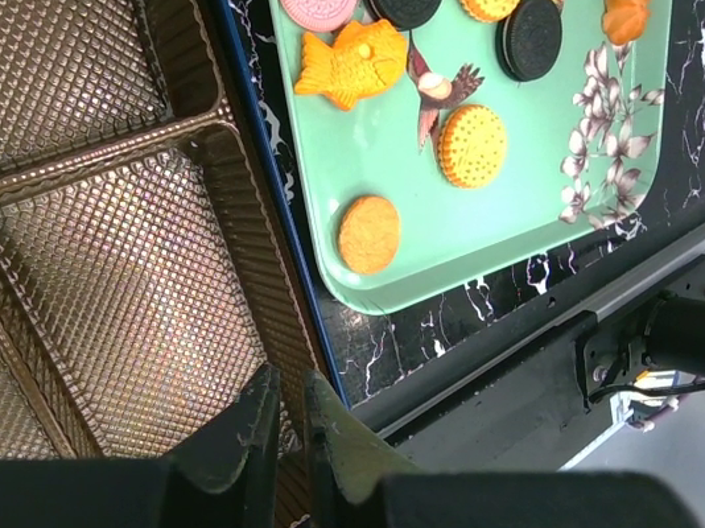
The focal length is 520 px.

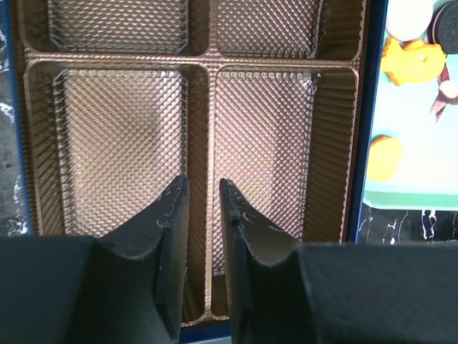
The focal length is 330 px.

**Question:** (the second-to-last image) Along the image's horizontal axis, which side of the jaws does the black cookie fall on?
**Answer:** right

